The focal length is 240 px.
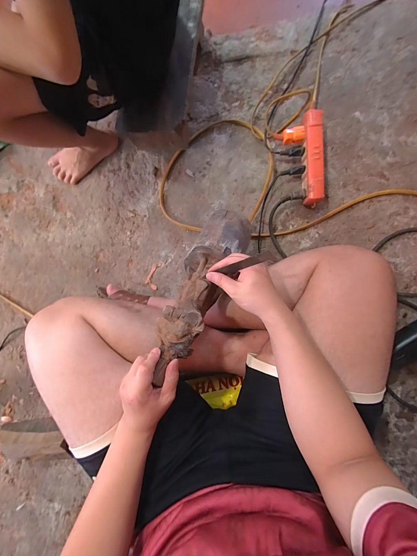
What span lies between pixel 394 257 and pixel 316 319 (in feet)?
0.999

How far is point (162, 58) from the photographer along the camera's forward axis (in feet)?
1.526

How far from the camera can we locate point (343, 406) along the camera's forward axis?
330mm

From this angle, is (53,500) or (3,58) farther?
(53,500)

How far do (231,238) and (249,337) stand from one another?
211 millimetres

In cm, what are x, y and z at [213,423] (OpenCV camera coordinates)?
(0.9, 25.8, 43.6)

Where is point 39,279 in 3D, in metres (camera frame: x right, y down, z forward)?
(-0.478, 0.004, 0.690)

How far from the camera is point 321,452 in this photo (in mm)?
325

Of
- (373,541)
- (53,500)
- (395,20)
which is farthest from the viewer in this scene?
(53,500)

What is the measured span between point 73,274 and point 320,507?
0.705m

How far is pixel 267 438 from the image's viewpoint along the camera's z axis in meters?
0.379

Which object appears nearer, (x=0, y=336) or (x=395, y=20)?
(x=395, y=20)

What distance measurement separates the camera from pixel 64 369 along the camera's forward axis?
1.301 ft

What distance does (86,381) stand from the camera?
397 mm

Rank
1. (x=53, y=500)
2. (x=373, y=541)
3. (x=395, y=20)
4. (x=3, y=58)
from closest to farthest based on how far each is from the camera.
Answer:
(x=373, y=541)
(x=3, y=58)
(x=395, y=20)
(x=53, y=500)

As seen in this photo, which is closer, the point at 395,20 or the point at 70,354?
the point at 70,354

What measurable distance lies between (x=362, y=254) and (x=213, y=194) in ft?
1.180

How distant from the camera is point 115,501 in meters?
0.336

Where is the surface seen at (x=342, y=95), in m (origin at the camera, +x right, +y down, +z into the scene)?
(0.298, -0.405, 0.543)

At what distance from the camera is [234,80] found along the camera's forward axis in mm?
596

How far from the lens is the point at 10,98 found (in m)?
0.354

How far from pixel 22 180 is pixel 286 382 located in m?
0.842

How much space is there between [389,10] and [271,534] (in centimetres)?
94.2
